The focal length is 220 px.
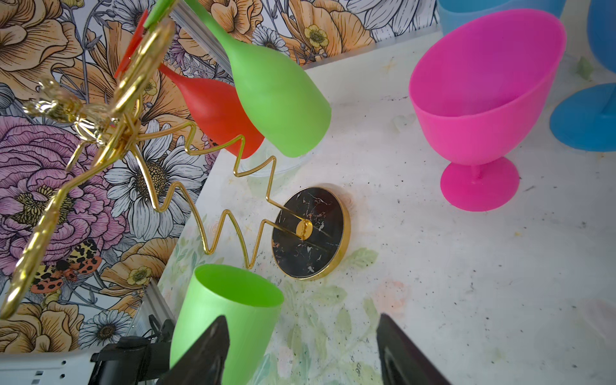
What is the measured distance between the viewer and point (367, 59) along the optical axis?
18.00 inches

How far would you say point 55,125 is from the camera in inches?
19.93

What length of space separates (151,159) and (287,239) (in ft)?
1.762

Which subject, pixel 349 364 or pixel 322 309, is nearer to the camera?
pixel 349 364

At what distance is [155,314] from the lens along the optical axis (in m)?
0.613

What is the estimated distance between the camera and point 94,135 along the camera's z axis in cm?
16.2

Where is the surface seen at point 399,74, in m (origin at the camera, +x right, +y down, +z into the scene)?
(0.179, -0.221, 0.393)

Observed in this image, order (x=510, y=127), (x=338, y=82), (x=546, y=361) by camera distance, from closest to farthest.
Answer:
(x=510, y=127)
(x=546, y=361)
(x=338, y=82)

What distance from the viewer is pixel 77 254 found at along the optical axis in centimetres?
57.4

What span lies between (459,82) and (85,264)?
0.871 meters

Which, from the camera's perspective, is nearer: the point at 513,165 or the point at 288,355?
the point at 513,165

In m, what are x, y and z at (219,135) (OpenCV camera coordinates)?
(-0.112, -0.086, 0.293)

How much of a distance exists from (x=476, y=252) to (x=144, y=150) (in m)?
0.797

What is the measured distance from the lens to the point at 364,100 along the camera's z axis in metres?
0.422

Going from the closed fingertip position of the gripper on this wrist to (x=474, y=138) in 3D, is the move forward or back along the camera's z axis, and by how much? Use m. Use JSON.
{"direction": "forward", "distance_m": 0.057}

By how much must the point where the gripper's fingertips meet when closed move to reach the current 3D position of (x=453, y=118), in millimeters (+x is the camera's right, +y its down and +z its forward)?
(101, -103, 48)

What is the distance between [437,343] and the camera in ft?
0.775

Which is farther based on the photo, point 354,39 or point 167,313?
point 167,313

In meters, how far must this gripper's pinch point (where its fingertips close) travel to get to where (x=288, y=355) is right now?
0.296

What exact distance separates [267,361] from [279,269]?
136mm

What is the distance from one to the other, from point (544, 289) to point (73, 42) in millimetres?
923

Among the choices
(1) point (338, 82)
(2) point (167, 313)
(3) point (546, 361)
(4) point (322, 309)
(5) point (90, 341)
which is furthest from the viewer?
(5) point (90, 341)

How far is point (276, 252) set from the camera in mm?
395

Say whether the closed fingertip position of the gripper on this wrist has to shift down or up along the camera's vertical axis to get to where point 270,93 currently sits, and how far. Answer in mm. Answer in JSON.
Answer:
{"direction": "up", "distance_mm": 148}

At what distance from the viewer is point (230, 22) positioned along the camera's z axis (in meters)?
0.613

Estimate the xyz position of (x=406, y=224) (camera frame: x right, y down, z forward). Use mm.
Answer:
(144, 27, 297)

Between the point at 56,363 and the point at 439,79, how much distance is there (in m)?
0.643
